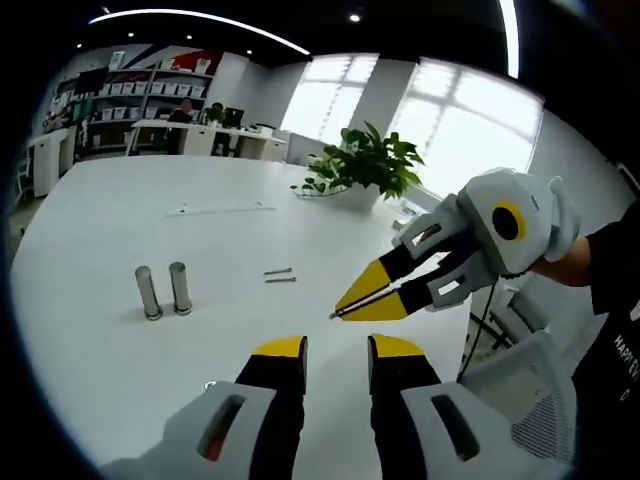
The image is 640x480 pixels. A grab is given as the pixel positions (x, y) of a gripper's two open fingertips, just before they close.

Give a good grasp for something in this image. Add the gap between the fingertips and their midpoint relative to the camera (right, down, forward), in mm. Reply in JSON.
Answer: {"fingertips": [[163, 290], [196, 287]], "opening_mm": 42, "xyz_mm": [-172, 51, 188]}

